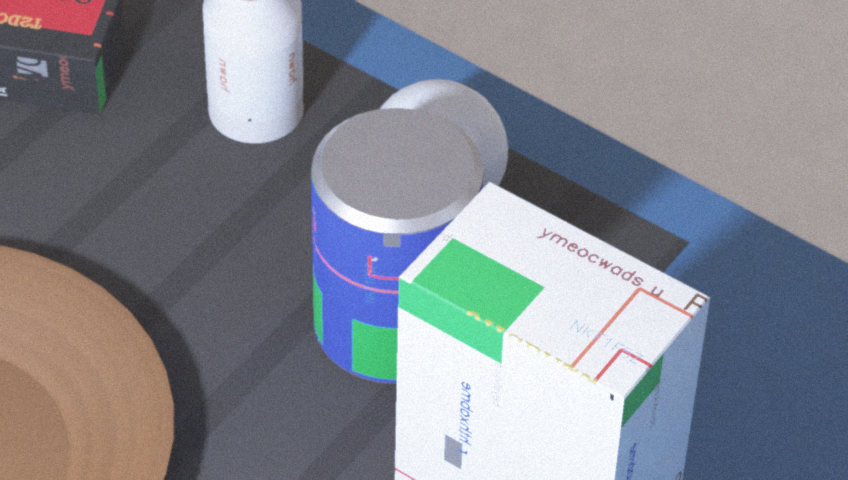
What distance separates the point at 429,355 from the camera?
1.081 metres

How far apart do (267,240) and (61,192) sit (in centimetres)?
10.4

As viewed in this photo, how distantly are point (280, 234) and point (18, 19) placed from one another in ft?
0.562

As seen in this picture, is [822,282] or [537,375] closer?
[537,375]

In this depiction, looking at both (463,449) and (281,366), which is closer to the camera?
(463,449)

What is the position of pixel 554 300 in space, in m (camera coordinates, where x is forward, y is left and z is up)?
(1.051, -0.050, -0.023)

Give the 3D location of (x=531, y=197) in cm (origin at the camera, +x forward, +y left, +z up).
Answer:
(130.8, -5.2, 2.0)

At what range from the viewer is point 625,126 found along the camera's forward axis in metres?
2.541

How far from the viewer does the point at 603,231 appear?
129.4 centimetres

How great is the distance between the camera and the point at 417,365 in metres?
1.090

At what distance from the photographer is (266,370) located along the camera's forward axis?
1234 millimetres

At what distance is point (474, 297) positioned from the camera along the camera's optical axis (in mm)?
1051

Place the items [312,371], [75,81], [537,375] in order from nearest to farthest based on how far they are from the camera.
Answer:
[537,375], [312,371], [75,81]

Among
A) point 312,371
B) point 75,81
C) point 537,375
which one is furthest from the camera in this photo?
point 75,81

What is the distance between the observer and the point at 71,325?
48.41 inches

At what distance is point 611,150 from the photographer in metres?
1.331

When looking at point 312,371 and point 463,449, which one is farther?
point 312,371

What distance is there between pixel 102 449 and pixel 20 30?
241 mm

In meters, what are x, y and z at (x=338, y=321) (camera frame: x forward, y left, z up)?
(1.208, 0.038, -0.036)

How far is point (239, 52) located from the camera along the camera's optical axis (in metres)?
1.283

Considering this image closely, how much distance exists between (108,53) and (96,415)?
0.214 meters

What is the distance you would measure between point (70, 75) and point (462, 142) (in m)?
0.238

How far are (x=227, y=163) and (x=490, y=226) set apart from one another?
273 millimetres
